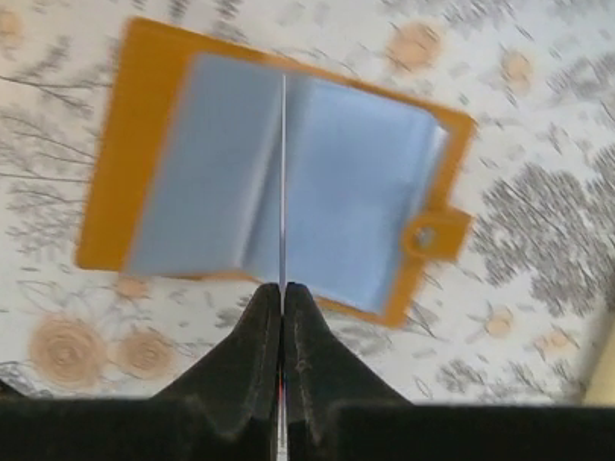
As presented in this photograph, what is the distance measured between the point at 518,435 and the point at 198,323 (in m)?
0.274

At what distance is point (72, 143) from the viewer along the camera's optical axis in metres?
0.276

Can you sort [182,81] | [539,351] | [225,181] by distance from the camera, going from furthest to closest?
[539,351], [225,181], [182,81]

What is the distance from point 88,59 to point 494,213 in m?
0.198

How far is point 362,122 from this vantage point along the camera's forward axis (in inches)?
10.08

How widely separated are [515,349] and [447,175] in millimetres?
95

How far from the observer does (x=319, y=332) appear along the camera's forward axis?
0.110 m

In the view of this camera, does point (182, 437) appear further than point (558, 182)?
No

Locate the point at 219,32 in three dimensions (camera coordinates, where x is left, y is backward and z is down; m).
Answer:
(0.039, -0.260, -0.087)

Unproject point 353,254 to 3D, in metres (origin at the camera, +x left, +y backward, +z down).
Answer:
(-0.020, -0.271, 0.011)

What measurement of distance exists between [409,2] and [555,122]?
83mm

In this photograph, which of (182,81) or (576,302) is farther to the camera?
(576,302)

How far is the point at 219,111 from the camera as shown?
22.3cm

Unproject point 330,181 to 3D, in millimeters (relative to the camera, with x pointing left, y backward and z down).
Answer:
(-10, -263, -22)

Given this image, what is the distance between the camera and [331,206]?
0.873 ft

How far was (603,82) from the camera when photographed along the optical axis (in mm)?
258

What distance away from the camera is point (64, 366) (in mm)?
307

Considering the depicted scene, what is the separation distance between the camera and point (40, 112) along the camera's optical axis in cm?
27.3

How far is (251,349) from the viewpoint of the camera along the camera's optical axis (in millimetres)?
101

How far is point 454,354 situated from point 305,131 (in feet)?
0.433

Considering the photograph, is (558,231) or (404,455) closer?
(404,455)

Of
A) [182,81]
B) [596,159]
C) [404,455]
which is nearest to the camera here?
[404,455]

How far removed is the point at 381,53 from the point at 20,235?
194mm
